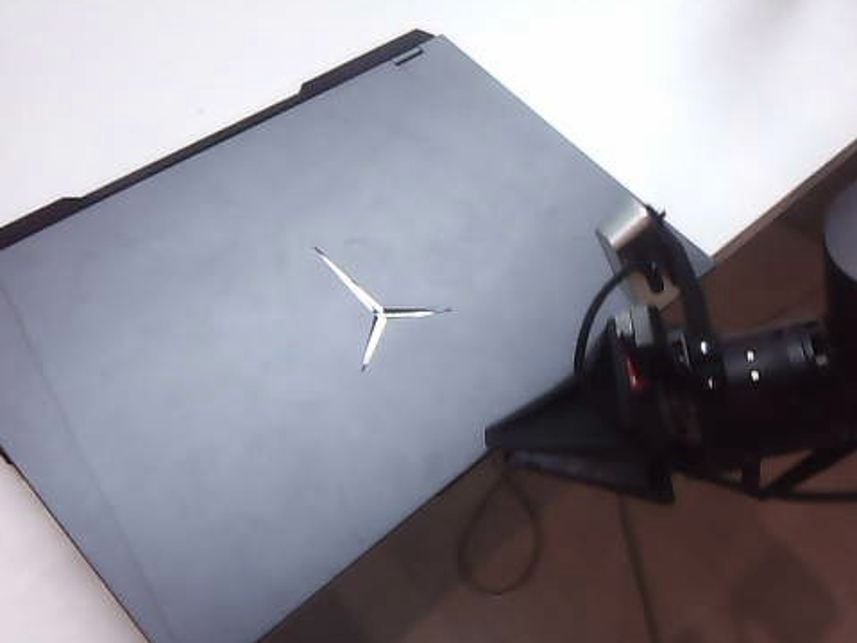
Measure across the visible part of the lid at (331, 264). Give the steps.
Actual span ~ 36.4 cm
Endpoints: (36, 494), (531, 109)
Apparent span = sqrt((531 - 36)**2 + (494 - 109)**2) = 627 px
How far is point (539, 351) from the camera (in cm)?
43.7
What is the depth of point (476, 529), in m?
1.20
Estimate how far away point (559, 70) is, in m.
0.59
